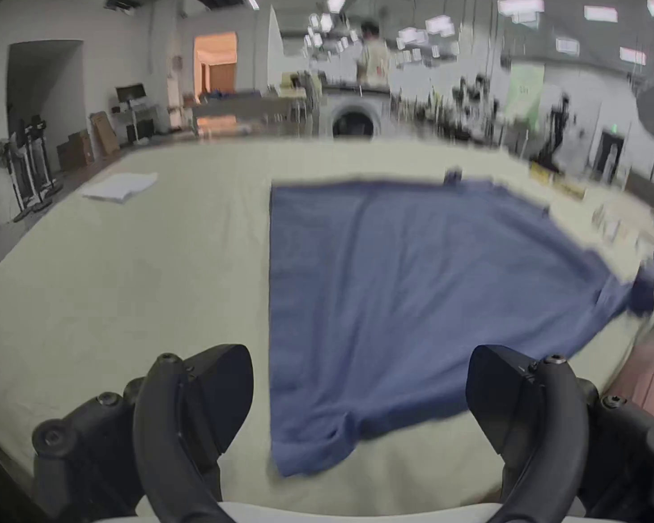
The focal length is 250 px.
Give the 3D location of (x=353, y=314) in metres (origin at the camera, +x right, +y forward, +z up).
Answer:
(0.027, 0.271, -0.058)

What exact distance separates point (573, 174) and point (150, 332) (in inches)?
216.45

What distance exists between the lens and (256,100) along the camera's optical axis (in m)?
1.476

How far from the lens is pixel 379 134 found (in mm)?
1914

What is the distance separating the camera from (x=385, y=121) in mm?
1848

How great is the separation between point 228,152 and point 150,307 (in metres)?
0.705

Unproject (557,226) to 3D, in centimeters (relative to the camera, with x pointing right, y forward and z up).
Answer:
(58.5, 46.2, 7.3)

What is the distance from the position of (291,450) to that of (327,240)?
0.917 feet

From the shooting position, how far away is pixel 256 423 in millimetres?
180

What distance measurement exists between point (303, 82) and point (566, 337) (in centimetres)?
688.7

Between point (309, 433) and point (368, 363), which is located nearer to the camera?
point (309, 433)

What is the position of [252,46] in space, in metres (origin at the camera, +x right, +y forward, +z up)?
(-2.070, 4.566, 5.139)

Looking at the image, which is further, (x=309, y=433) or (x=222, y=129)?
(x=222, y=129)

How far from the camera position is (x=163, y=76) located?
158.77 inches

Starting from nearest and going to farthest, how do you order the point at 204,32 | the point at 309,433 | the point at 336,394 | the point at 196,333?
the point at 309,433
the point at 336,394
the point at 196,333
the point at 204,32

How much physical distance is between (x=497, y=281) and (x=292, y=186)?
434 millimetres

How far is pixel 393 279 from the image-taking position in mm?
314

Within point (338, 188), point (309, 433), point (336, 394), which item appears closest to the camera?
point (309, 433)

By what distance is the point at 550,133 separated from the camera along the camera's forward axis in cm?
276.2

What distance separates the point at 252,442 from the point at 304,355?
9.6 centimetres

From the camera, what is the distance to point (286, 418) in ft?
0.605

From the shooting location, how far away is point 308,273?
12.56 inches

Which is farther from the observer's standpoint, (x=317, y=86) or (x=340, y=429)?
(x=317, y=86)
